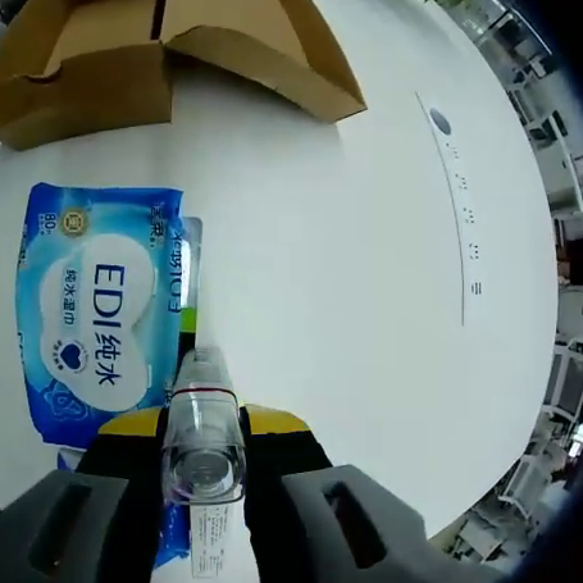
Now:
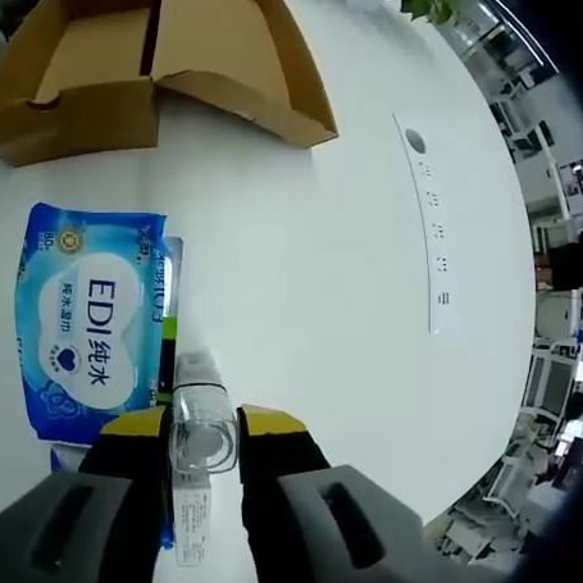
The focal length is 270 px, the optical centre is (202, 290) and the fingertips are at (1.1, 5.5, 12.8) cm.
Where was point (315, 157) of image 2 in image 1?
[341, 134]
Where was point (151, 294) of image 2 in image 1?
[167, 279]
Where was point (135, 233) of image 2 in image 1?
[147, 212]
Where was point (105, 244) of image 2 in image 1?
[113, 224]
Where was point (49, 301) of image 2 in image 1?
[51, 291]
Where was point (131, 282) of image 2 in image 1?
[143, 267]
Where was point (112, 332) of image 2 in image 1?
[121, 324]
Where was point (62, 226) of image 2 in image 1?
[64, 205]
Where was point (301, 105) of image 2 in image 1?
[323, 71]
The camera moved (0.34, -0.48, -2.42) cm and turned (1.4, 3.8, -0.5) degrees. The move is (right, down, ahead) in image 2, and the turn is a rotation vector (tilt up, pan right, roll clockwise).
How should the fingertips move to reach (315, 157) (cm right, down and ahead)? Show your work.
Match in image 1: (341, 134)
Lens distortion: too large to triangulate
Depth by eye ≈ 22.5 cm
Right of the camera ≈ 11.1 cm
Down from the camera ≈ -13.0 cm
Offset = (right, down, depth) - fingertips = (11.1, -13.0, 22.5) - (1.1, 5.5, 12.8) = (10.0, -18.5, 9.7) cm
If I closed now, would that point be between the fingertips? no
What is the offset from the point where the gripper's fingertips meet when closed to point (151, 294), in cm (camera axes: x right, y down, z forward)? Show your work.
Match in image 1: (167, 279)
Lens distortion: small
With the camera's turn undone = (167, 279) rotated by (-1.4, -3.8, 0.5) degrees = (149, 285)
Parallax in y = 285 - 294 = -9 px, too small to triangulate
Depth by eye ≈ 17.3 cm
Right of the camera = (x - centre x) × depth / focal length = (151 - 202) × 17.3 / 270 = -3.3 cm
Down from the camera = (y - centre y) × depth / focal length = (294 - 290) × 17.3 / 270 = 0.3 cm
Offset = (right, down, depth) - fingertips = (-3.3, 0.3, 17.3) - (1.1, 5.5, 12.8) = (-4.4, -5.2, 4.5) cm
If I closed now, would that point be between the fingertips? no
